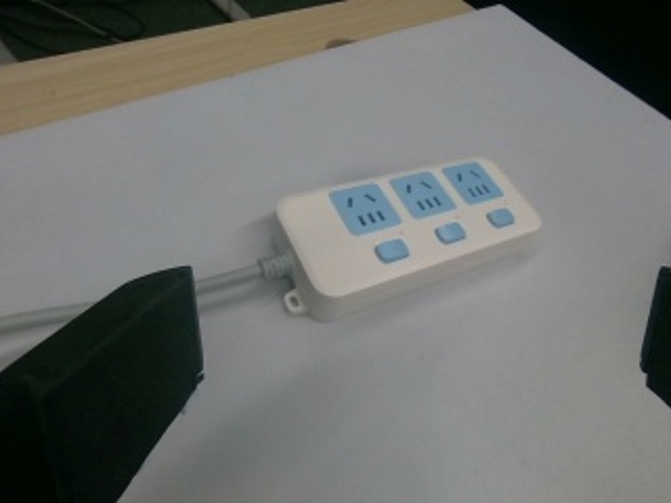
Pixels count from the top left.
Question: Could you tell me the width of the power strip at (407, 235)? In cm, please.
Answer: 7.4

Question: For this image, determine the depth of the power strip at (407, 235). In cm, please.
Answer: 26.4

